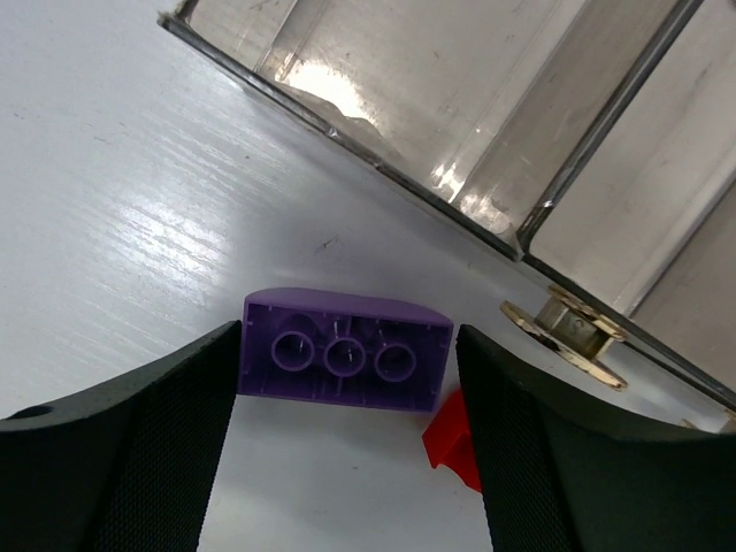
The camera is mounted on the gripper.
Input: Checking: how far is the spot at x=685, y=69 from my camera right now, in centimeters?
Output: 14.4cm
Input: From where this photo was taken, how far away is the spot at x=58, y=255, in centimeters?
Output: 14.6cm
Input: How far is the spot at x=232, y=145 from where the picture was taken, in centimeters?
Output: 14.2cm
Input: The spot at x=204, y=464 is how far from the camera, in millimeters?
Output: 117mm
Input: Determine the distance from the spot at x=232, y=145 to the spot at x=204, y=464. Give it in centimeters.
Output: 9.4cm
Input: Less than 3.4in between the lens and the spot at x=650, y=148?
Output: No
